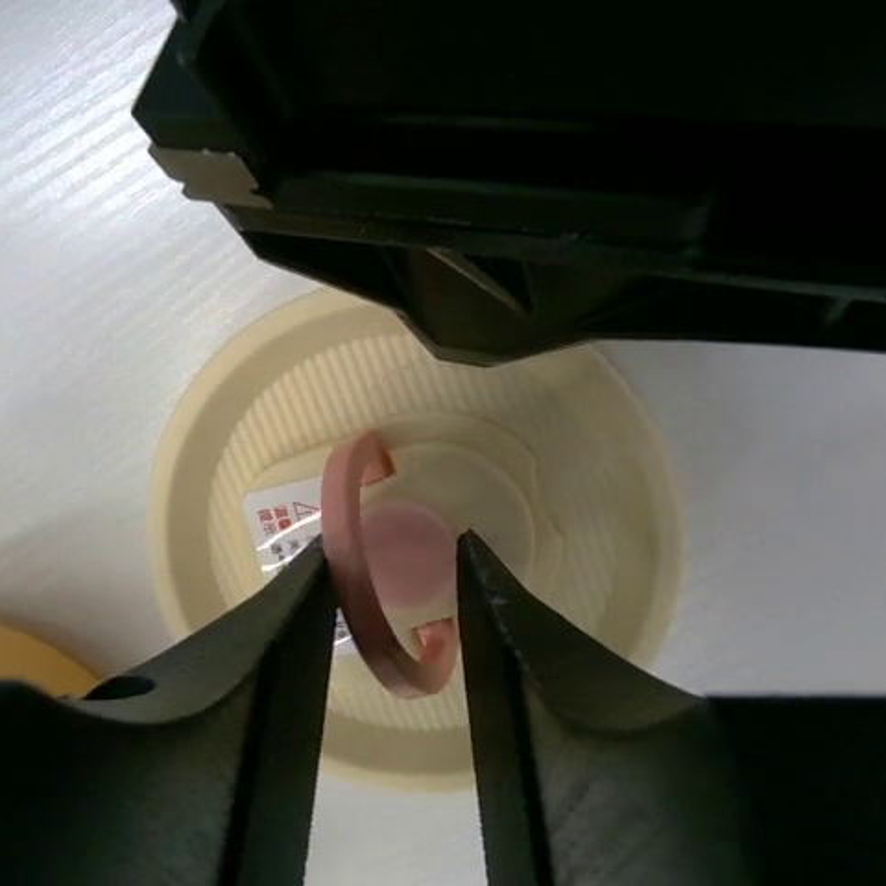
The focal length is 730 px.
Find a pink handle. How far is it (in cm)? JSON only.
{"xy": [394, 552], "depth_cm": 15.5}
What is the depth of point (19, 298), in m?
0.17
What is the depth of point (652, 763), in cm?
4.0
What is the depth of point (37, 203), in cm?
16.9
